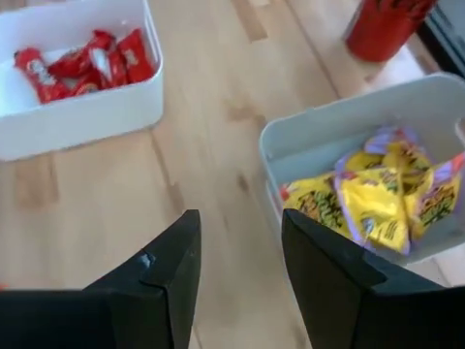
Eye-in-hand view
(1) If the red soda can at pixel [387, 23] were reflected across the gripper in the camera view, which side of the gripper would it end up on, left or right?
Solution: left
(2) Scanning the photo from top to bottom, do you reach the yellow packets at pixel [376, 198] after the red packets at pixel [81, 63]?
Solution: yes
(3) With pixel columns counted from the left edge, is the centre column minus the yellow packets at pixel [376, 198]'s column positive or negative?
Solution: negative
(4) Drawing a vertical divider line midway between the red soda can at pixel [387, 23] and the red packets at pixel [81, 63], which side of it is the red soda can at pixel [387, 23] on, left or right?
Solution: right
